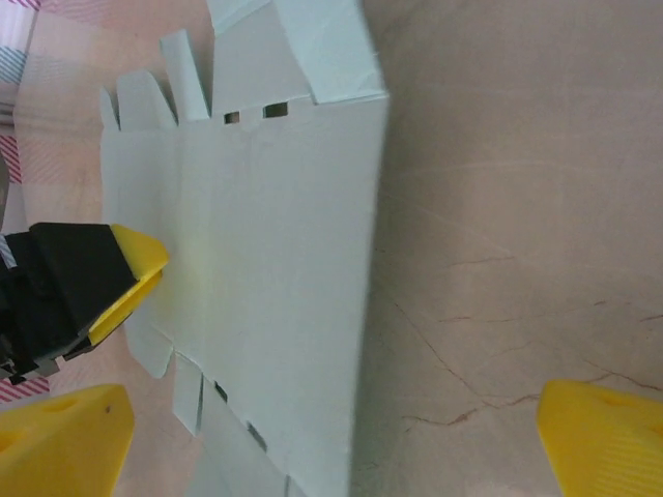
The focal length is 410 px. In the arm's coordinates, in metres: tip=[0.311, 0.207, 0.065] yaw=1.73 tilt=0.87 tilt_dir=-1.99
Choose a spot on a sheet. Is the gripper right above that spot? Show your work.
Sheet: at (269, 259)
Going straight down, the gripper lands at: (448, 354)
Offset right in the image ≈ -0.078 m
Offset up in the image ≈ 0.029 m
Image right, in the arm's axes = (cos(yaw), sin(yaw)) = (cos(1.73), sin(1.73)) = (-0.159, 0.987)
Image up, in the arm's axes = (-sin(yaw), cos(yaw)) = (-0.987, -0.159)
Move = offset right × image right + offset up × image up = -0.078 × (-0.159, 0.987) + 0.029 × (-0.987, -0.159) = (-0.016, -0.082) m
Target = tip + move = (0.311, 0.207) + (-0.016, -0.082) = (0.295, 0.125) m
Length of the move = √((-0.016)² + (-0.082)²) = 0.084 m
Lined up (within 0.02 m)? 0.084 ≥ 0.02, so no
